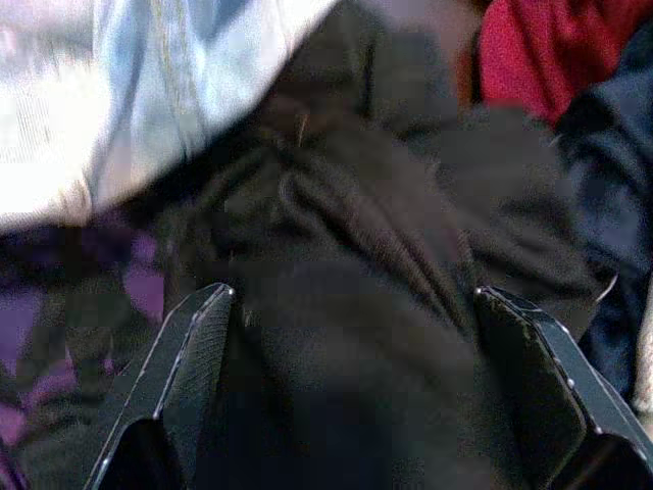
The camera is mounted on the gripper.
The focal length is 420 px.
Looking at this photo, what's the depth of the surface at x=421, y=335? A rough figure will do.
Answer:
Estimated at 0.09 meters.
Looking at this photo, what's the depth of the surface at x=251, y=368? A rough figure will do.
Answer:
Estimated at 0.10 meters.
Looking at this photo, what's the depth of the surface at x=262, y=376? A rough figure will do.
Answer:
Estimated at 0.09 meters.
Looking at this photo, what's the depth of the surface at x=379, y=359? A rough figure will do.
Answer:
Estimated at 0.09 meters.
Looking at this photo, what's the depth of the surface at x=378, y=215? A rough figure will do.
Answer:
Estimated at 0.11 meters.
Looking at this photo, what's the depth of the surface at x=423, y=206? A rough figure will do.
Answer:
Estimated at 0.11 meters.
